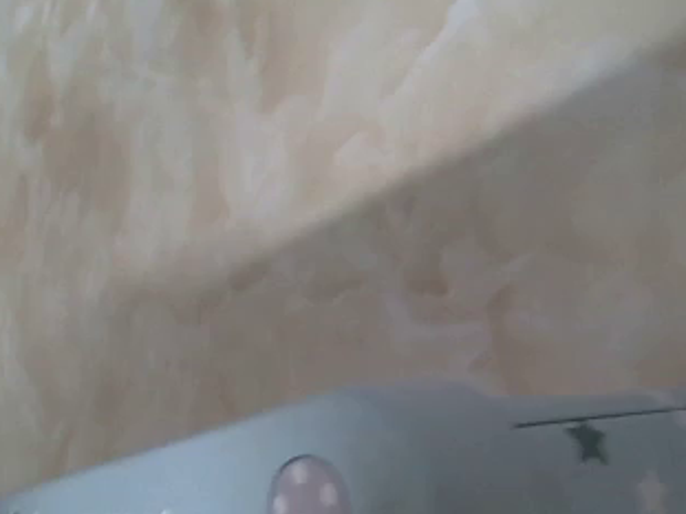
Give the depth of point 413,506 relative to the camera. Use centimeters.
Roughly 8.3 centimeters.
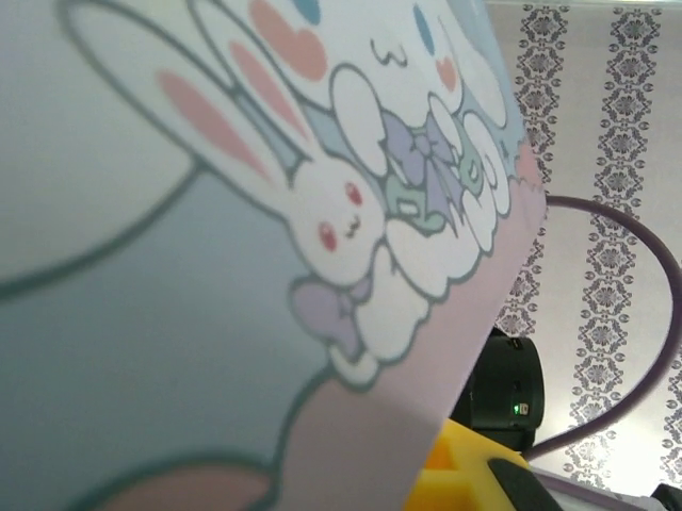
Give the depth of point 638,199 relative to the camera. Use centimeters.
Roughly 63.9 centimeters.
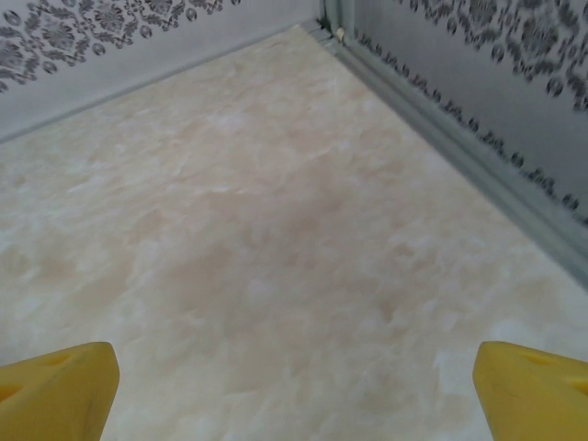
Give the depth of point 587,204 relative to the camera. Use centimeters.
Roughly 28.4 centimeters.
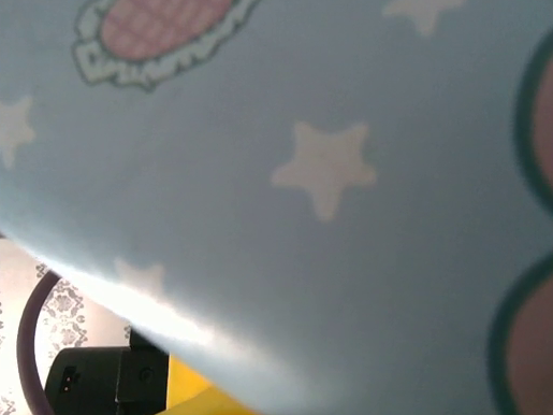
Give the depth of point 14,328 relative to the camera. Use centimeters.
Roughly 71.9 centimeters.
